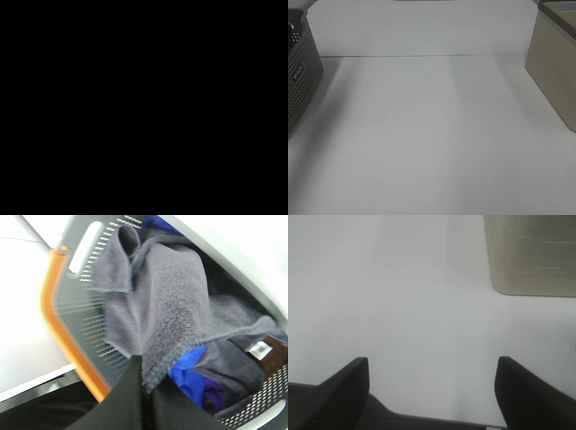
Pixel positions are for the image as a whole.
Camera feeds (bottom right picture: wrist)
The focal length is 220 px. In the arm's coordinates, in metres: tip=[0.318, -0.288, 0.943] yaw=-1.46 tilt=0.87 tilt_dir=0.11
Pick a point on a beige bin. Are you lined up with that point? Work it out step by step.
Beige bin: at (531, 255)
Spot straight below the gripper: (428, 412)
Gap right in the image ≈ 0.146 m
Gap up in the image ≈ 0.200 m
Image right, in the arm's axes = (cos(yaw), sin(yaw)) = (cos(-1.46), sin(-1.46)) = (0.111, -0.994)
Image up, in the arm's axes = (-sin(yaw), cos(yaw)) = (0.994, 0.111)
Move = gap right * image right + gap up * image up = 0.146 * (0.111, -0.994) + 0.200 * (0.994, 0.111) = (0.215, -0.123) m
Target = tip + move = (0.318, -0.288) + (0.215, -0.123) = (0.533, -0.411) m
Distance to move = sqrt(0.215^2 + (-0.123)^2) = 0.248 m
Lined up (within 0.02 m)? 0.248 >= 0.02, so no
